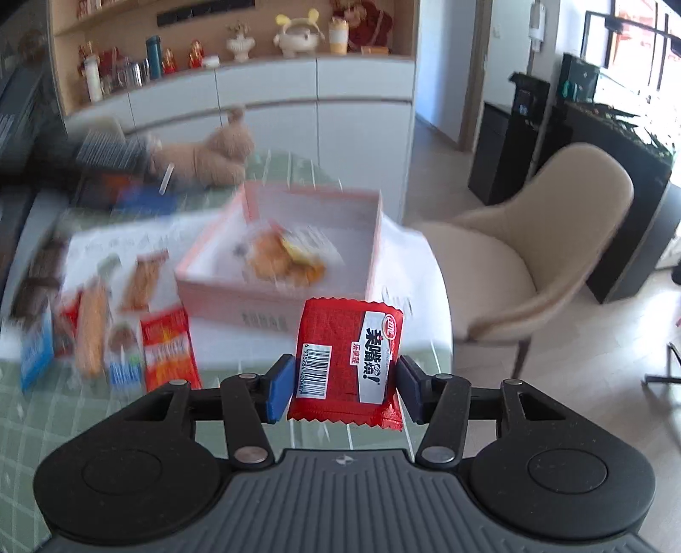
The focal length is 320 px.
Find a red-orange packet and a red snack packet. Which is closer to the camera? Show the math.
Red-orange packet: pixel (170, 349), depth ~ 29.4 cm
Red snack packet: pixel (346, 362), depth ~ 12.7 cm
Compare the depths: 12.7 < 29.4
Answer: red snack packet
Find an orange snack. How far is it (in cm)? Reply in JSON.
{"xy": [92, 328], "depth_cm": 28.7}
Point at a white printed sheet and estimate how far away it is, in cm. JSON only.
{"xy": [107, 243], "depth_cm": 44.6}
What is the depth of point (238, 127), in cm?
52.1
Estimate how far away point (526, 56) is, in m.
2.066
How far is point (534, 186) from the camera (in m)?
0.862
